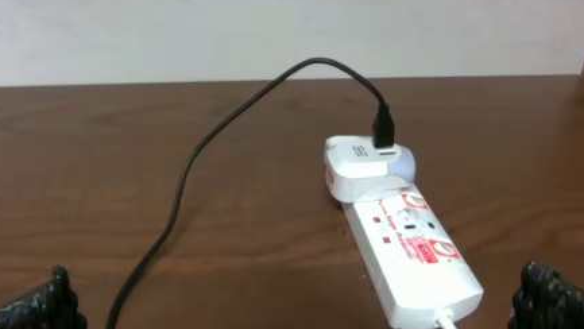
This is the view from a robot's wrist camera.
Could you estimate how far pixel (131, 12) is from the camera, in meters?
0.536 meters
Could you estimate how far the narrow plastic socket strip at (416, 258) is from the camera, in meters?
0.287 meters
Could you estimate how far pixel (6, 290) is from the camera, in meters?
0.291 meters
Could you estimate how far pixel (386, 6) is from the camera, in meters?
0.579 meters
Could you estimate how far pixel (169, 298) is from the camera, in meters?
0.290 meters
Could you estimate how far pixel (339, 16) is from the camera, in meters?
0.579 meters
